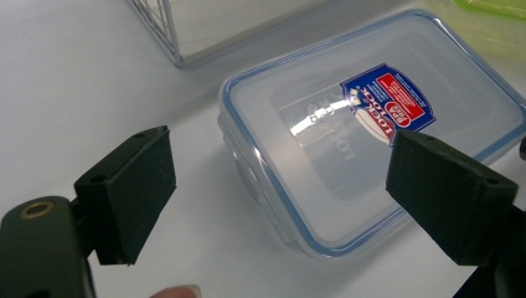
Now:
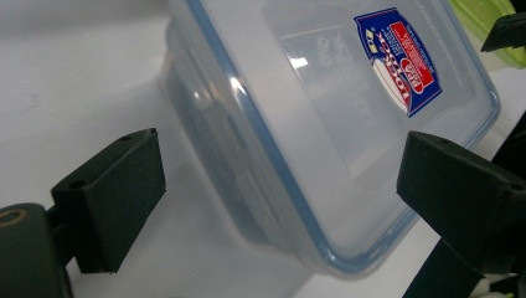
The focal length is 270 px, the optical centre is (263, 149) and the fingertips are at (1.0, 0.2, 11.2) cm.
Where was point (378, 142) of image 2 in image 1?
[359, 168]
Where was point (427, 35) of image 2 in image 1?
[422, 75]
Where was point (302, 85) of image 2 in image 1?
[295, 138]
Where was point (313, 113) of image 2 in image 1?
[304, 157]
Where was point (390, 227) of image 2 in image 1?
[372, 228]
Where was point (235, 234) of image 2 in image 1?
[280, 243]
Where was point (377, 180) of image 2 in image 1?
[357, 194]
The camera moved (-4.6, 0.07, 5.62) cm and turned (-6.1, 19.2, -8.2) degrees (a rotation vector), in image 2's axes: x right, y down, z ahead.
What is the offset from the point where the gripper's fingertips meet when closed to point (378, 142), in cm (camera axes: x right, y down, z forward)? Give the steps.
Same point in image 1: (359, 168)
Lens distortion: small
Corrected for the turn = (359, 168) rotated by (6.1, -19.2, 8.2) degrees = (263, 145)
Disparity in x = 263 - 378 = -115 px
Pixels from centre = 263 - 263 = 0 px
Depth = (focal length * move right - pixels from centre * move ahead) / disparity = (270 * (-4.6) - 0 * 5.62) / (-115) = (-1242 - 0) / (-115) = -1242 / (-115) = 10.8 cm
Right of the camera = (x - centre x) * depth / focal length = (378 - 263) * 10.8 / 270 = 4.6 cm
Down from the camera = (y - centre y) * depth / focal length = (142 - 149) * 10.8 / 270 = -0.3 cm
From the fingertips = (right, down, depth) - fingertips = (4.6, -0.3, 10.8) - (1.0, 0.2, 11.2) = (3.6, -0.5, -0.4) cm
Between the fingers? maybe
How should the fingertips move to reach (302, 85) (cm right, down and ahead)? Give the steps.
Same point in image 1: (295, 138)
Lens distortion: small
Corrected for the turn = (295, 138) rotated by (6.1, -19.2, 8.2) degrees = (207, 107)
Disparity in x = 207 - 302 = -95 px
Pixels from centre = 207 - 263 = -56 px
Depth = (focal length * move right - pixels from centre * move ahead) / disparity = (270 * (-4.6) - (-56) * 5.62) / (-95) = (-1242 - (-314.72)) / (-95) = -927.28 / (-95) = 9.8 cm
Right of the camera = (x - centre x) * depth / focal length = (302 - 263) * 9.8 / 270 = 1.4 cm
Down from the camera = (y - centre y) * depth / focal length = (85 - 149) * 9.8 / 270 = -2.3 cm
From the fingertips = (right, down, depth) - fingertips = (1.4, -2.3, 9.8) - (1.0, 0.2, 11.2) = (0.4, -2.5, -1.4) cm
Between the fingers? no
